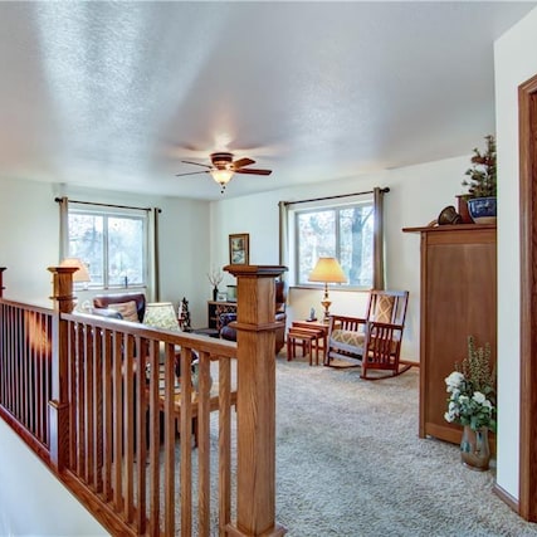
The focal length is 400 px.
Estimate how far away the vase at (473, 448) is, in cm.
231.4
